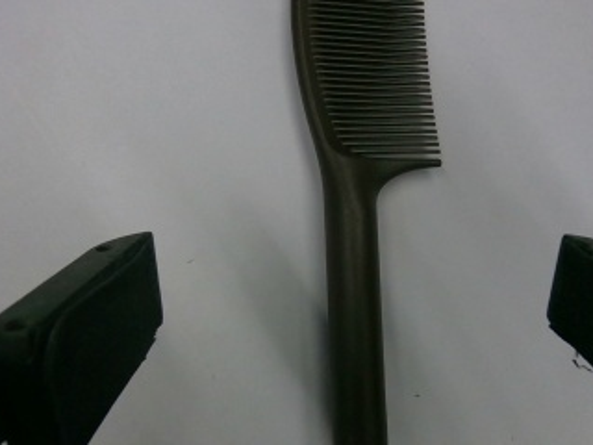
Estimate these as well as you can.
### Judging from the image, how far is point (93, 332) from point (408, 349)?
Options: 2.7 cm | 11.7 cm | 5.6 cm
11.7 cm

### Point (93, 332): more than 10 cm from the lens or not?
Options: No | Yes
No

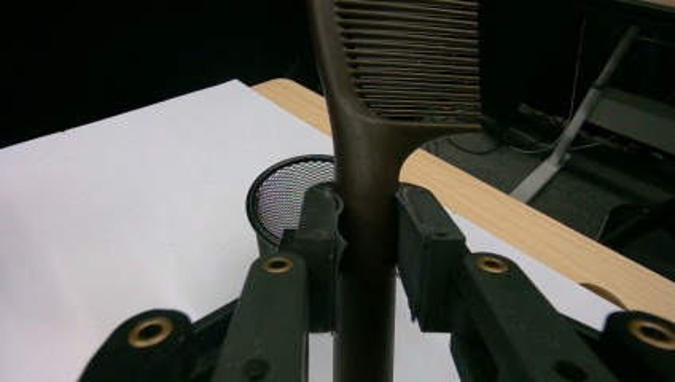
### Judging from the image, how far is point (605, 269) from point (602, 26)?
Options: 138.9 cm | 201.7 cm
138.9 cm

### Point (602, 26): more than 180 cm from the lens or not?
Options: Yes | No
No

